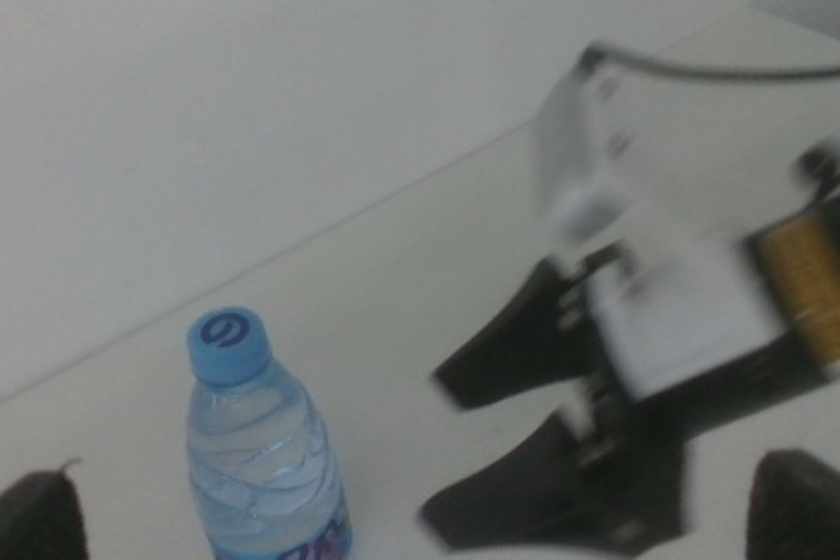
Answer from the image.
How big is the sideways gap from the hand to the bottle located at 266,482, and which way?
Left: 5.1 centimetres.

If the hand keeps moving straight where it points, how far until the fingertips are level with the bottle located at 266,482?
Approx. 28.3 centimetres.

